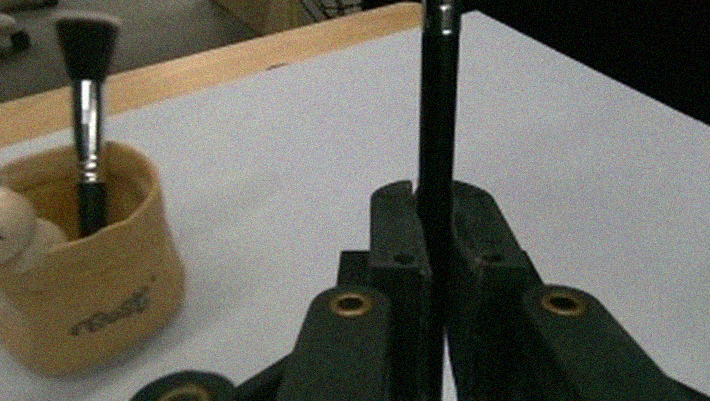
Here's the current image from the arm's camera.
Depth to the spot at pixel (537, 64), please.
~0.500 m.
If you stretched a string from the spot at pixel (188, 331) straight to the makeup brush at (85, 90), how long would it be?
~0.124 m.
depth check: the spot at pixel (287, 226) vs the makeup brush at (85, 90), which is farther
The spot at pixel (287, 226).
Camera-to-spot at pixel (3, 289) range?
~0.196 m.
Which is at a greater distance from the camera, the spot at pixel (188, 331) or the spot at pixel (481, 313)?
The spot at pixel (188, 331).
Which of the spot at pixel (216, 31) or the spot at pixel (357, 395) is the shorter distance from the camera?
The spot at pixel (357, 395).
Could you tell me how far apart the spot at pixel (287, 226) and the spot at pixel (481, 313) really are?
~0.248 m.
